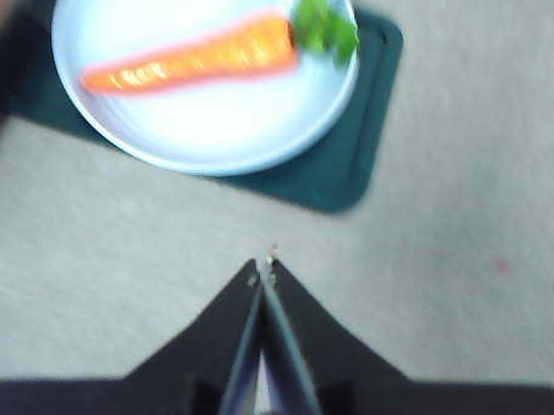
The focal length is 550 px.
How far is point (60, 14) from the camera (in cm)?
35.5
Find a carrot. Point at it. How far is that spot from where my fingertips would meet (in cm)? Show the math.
Where the fingertips would meet: at (266, 299), depth ≈ 12.3 cm
Carrot: at (256, 47), depth ≈ 35.1 cm
Ahead = object depth - fingertip depth = 35.1 - 12.3 = 22.8 cm
Right of the fingertips ≈ -0.4 cm
Down from the fingertips ≈ -10.6 cm
Total distance = √(ahead² + right² + down²) = √(22.8² + (-0.4)² + (-10.6)²) = 25.1 cm
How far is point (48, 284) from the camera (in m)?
0.33
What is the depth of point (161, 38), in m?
0.39
